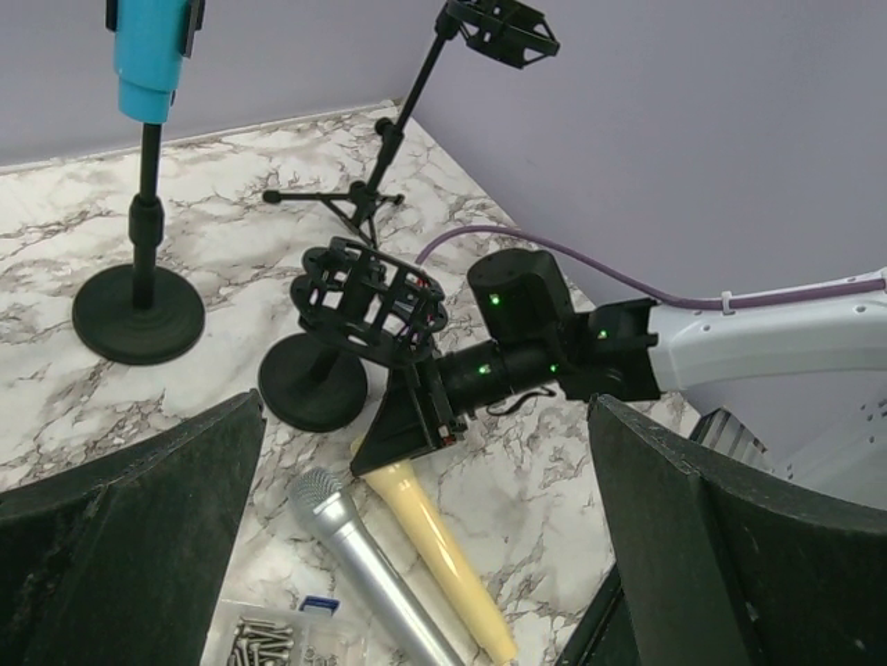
**Question:** Would you say the grey microphone located at [325, 507] is left or right of the gripper?
A: right B: left
**Answer:** B

**Question:** Give the lateral move that would center the gripper on the cream microphone located at [395, 482].
A: right 0.039 metres B: left 0.039 metres
**Answer:** B

**Question:** how far r the fingers from the blue microphone located at [155, 31]
A: 0.135 metres B: 0.257 metres C: 0.489 metres D: 0.930 metres
**Answer:** B

**Question:** What is the remaining forward travel for the fingers to reach the grey microphone located at [325, 507]?
A: 0.070 metres B: 0.050 metres C: 0.099 metres D: 0.036 metres
**Answer:** C

**Question:** Estimate the distance between the camera and the cream microphone located at [395, 482].
A: 0.480 metres B: 0.266 metres
**Answer:** A

